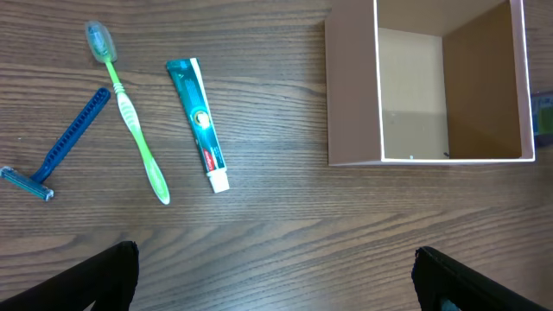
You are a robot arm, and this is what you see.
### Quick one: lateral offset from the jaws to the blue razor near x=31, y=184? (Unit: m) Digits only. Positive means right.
-0.213

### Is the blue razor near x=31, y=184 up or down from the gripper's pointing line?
down

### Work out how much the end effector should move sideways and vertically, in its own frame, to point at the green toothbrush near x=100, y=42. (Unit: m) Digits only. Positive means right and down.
-0.166, -0.053

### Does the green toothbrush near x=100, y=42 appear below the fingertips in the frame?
no

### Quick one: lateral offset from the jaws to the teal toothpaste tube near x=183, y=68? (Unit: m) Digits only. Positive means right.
-0.098

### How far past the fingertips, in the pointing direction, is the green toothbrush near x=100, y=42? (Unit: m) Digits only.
0.210

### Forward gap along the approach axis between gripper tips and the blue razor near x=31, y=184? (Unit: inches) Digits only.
5.3

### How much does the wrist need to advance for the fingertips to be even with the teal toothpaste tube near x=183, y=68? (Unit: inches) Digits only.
9.1

